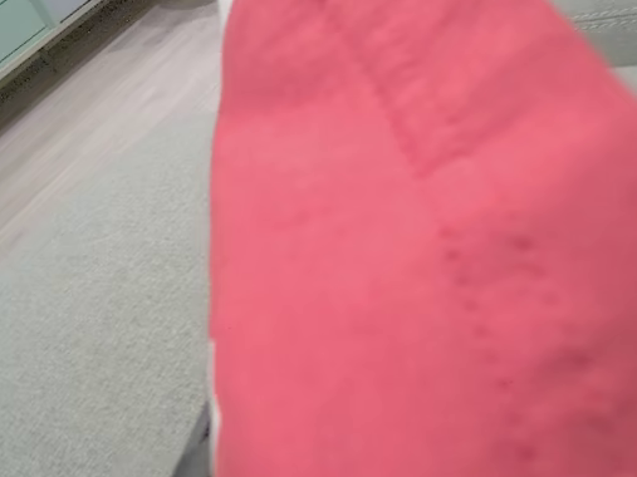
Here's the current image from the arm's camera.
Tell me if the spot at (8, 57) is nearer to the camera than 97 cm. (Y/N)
N

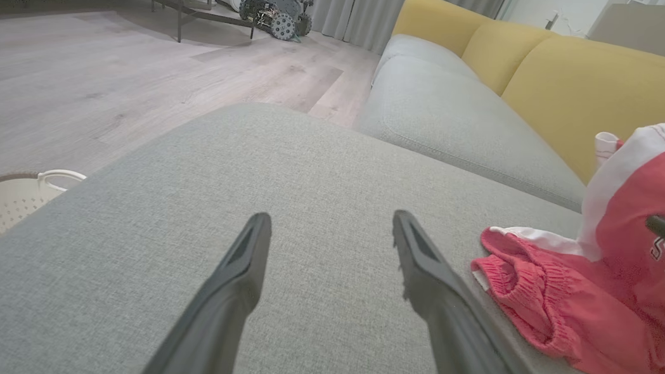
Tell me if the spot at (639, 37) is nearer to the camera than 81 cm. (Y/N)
N

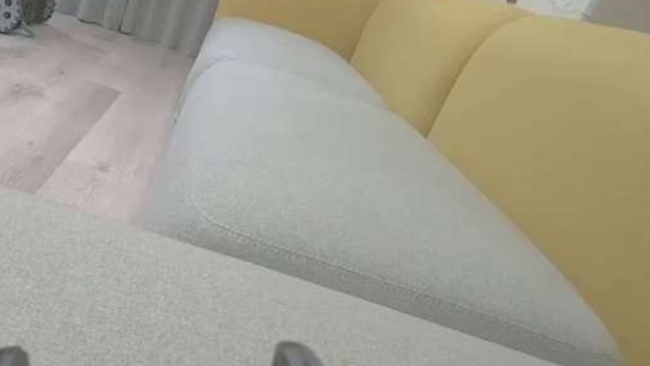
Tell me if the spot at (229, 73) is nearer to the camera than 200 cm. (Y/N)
Y

